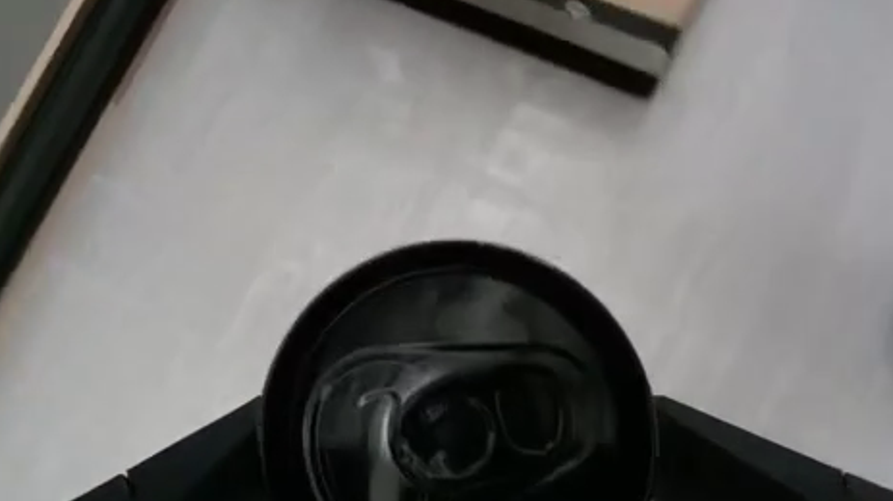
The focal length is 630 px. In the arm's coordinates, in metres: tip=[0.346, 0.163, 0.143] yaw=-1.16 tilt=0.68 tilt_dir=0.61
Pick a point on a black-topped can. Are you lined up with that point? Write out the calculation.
Black-topped can: at (456, 421)
Where the gripper would land if it went straight down: (462, 426)
Offset right in the image ≈ 0.000 m
Offset up in the image ≈ 0.000 m
Image right, in the arm's axes = (cos(yaw), sin(yaw)) = (cos(-1.16), sin(-1.16)) = (0.399, -0.917)
Image up, in the arm's axes = (-sin(yaw), cos(yaw)) = (0.917, 0.399)
Move = offset right × image right + offset up × image up = 0.000 × (0.399, -0.917) + 0.000 × (0.917, 0.399) = (0.000, 0.000) m
Target = tip + move = (0.346, 0.163) + (0.000, 0.000) = (0.346, 0.163) m
Distance to move = √(0.000² + 0.000²) = 0.000 m
Lined up (within 0.02 m)? 0.000 < 0.02, so yes
